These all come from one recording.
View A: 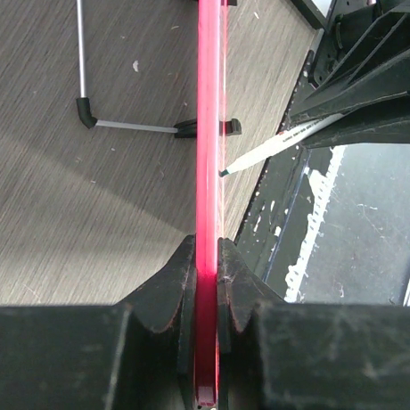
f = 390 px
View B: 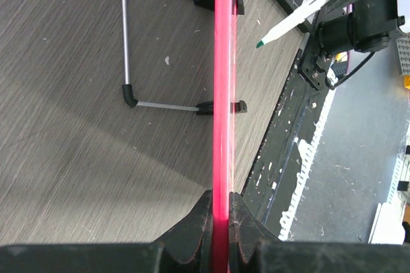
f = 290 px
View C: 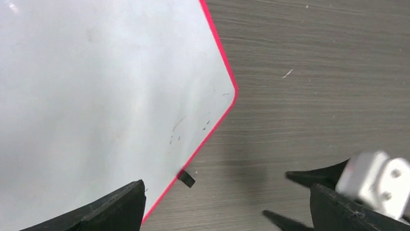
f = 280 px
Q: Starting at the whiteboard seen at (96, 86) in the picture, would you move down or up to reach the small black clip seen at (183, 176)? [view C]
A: down
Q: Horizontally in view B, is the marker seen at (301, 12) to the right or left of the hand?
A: right
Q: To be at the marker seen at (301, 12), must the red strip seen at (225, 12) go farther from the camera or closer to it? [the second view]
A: farther
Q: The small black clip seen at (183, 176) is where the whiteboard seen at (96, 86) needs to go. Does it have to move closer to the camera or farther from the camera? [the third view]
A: farther
